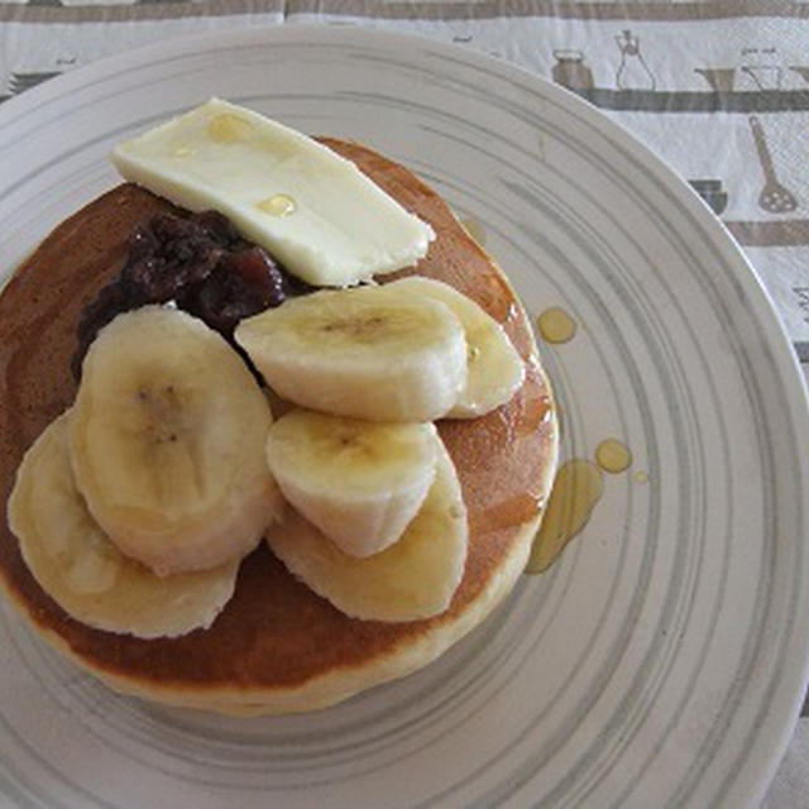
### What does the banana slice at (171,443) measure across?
about 0.035 m

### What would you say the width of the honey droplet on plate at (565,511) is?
about 0.009 m

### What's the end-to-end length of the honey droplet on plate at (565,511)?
about 0.025 m

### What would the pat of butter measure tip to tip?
about 0.060 m

